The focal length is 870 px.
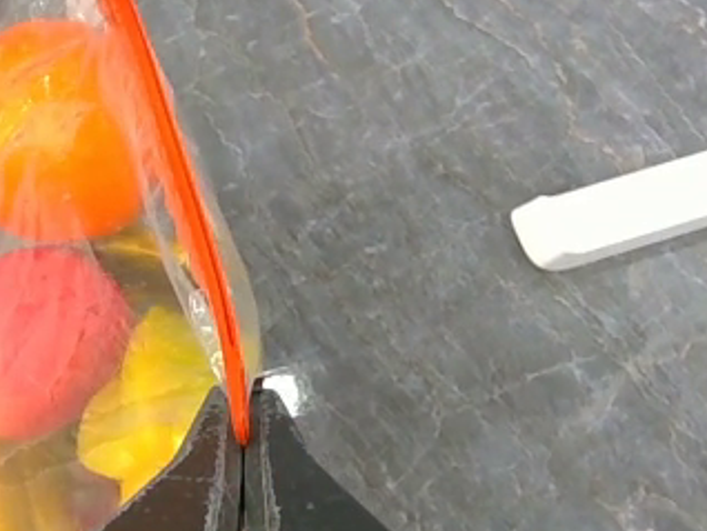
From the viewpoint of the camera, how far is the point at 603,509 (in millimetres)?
365

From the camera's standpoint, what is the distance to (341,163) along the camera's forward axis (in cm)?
43.0

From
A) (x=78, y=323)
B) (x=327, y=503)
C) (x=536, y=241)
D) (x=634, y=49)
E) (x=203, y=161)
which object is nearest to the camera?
(x=327, y=503)

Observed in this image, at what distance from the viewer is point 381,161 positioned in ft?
1.413

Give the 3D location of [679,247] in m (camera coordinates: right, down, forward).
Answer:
(0.148, -0.008, 0.415)

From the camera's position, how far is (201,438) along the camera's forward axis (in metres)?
0.115

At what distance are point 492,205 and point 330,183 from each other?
3.06 inches

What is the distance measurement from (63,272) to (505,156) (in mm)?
235

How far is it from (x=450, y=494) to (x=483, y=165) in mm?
159

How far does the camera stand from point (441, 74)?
0.453 meters

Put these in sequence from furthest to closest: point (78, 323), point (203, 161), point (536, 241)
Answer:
1. point (203, 161)
2. point (536, 241)
3. point (78, 323)

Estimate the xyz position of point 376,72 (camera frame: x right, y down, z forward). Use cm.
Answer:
(1.1, -9.9, 45.3)

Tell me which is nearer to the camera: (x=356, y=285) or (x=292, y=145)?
(x=356, y=285)

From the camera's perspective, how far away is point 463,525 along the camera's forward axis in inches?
14.17

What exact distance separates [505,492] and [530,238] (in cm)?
10.9

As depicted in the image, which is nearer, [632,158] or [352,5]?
[632,158]

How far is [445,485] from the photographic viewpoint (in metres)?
0.366

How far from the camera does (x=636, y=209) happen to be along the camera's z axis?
401 millimetres

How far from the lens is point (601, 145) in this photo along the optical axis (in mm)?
438

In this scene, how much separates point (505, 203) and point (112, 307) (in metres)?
0.214

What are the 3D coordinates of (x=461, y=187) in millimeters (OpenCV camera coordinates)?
(51, -37, 426)

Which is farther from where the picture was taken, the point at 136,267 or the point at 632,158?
the point at 632,158

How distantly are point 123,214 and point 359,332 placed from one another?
146 mm
